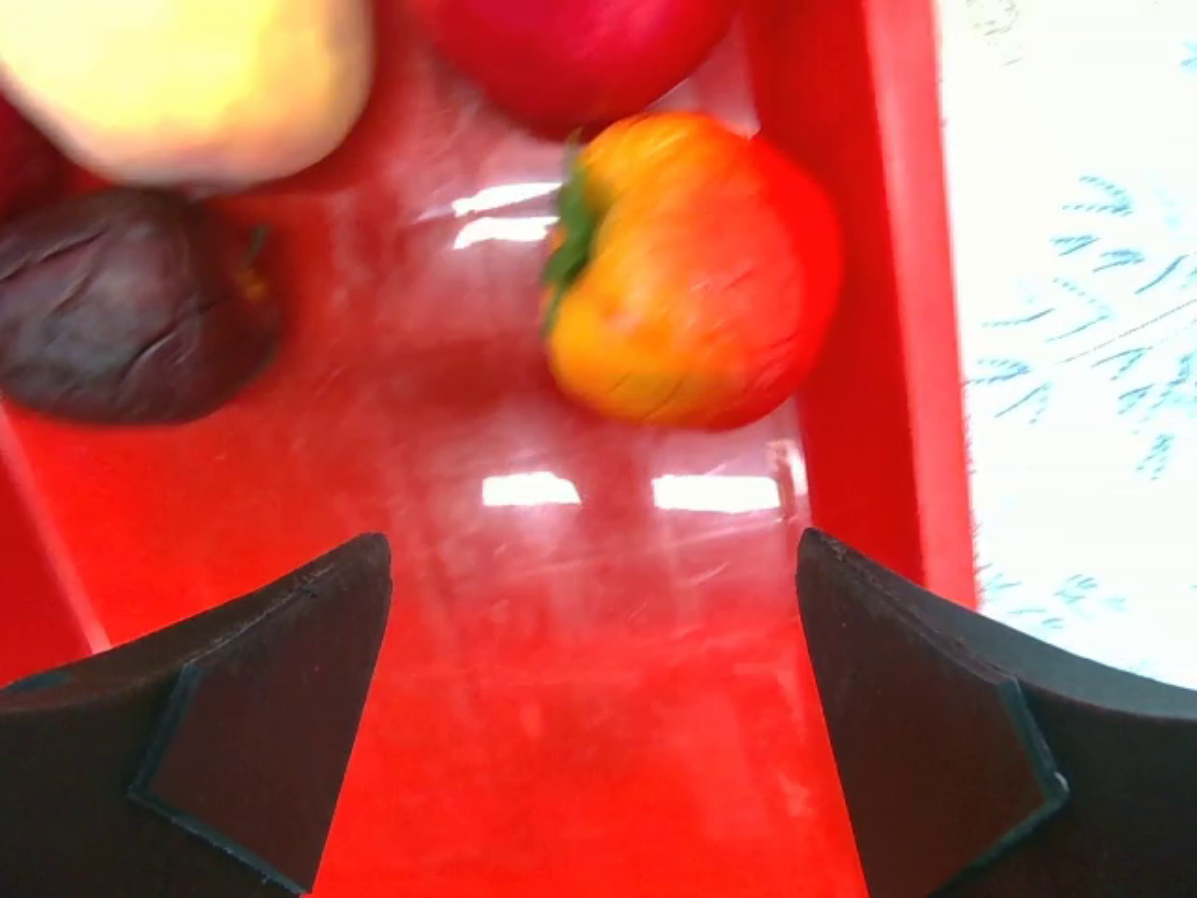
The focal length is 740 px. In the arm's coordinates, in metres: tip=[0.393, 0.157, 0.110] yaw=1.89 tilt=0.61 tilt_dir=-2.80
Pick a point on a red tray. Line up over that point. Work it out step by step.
Red tray: at (591, 724)
Going straight down, the gripper lands at: (599, 445)
Offset right in the picture ≈ -0.002 m
Offset up in the picture ≈ -0.106 m
Picture right, in the arm's axes = (cos(yaw), sin(yaw)) = (cos(1.89), sin(1.89)) = (-0.314, 0.949)
Picture up, in the arm's axes = (-sin(yaw), cos(yaw)) = (-0.949, -0.314)
Move = offset right * picture right + offset up * picture up = -0.002 * (-0.314, 0.949) + (-0.106) * (-0.949, -0.314) = (0.101, 0.031) m
New position = tip + move = (0.393, 0.157) + (0.101, 0.031) = (0.494, 0.188) m
Distance to move = sqrt(0.101^2 + 0.031^2) = 0.106 m
Already lined up (within 0.02 m)? 0.106 >= 0.02, so no
